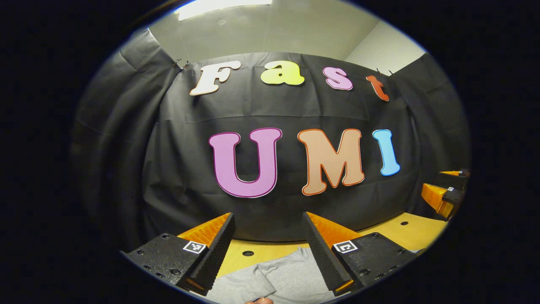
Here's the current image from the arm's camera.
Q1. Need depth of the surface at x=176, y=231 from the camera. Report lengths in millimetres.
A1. Roughly 495 millimetres.

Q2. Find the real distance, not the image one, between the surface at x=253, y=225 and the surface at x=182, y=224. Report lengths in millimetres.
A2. Roughly 398 millimetres.

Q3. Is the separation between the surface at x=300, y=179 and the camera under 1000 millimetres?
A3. Yep.

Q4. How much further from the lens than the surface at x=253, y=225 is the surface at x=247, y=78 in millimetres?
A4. Roughly 102 millimetres.

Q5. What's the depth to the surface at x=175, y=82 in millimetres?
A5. Roughly 632 millimetres.

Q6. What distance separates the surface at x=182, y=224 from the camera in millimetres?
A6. Roughly 521 millimetres.

